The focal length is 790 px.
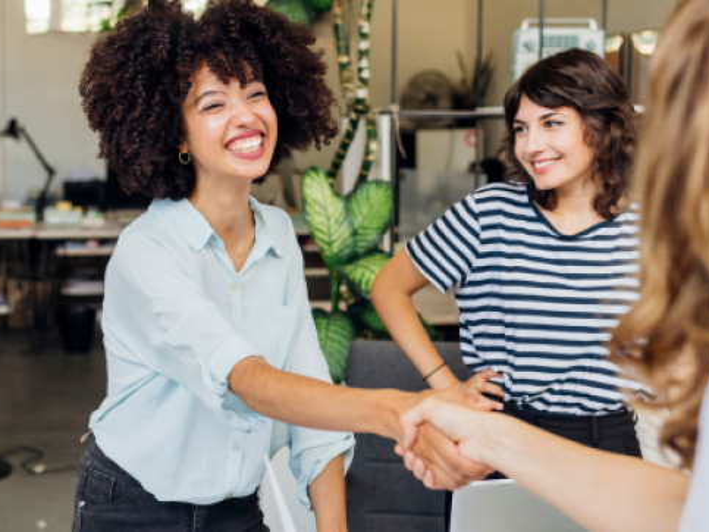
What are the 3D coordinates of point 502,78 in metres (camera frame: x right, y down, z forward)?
(1.56, -1.97, 8.24)

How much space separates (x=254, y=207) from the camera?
1516 mm

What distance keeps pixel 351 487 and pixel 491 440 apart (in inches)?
43.6

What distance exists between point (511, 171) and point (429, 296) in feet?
8.68

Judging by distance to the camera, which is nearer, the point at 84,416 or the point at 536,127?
the point at 536,127

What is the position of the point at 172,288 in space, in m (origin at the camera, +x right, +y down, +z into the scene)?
(-0.28, 0.03, 1.23)

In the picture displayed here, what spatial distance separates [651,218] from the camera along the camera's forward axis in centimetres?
63

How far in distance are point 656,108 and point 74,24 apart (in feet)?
29.3

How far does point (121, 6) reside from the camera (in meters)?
3.59

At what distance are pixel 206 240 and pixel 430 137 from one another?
610cm

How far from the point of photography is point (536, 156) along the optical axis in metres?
1.68

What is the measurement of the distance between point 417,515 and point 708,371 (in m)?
1.67

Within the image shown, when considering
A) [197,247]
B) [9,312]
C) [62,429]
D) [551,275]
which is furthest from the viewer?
[9,312]

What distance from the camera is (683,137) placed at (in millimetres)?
586

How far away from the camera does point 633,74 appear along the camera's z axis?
4990 millimetres

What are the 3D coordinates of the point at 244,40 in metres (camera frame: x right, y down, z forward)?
(-0.20, -0.41, 1.46)

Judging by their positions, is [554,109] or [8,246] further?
[8,246]

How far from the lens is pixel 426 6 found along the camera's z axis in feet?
30.9

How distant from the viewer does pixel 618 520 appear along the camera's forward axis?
87 cm

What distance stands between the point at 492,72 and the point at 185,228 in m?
7.57

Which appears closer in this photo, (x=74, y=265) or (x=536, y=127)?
(x=536, y=127)

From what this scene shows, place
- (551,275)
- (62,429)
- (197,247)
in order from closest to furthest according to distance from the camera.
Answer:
(197,247) < (551,275) < (62,429)

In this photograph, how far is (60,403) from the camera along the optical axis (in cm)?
510
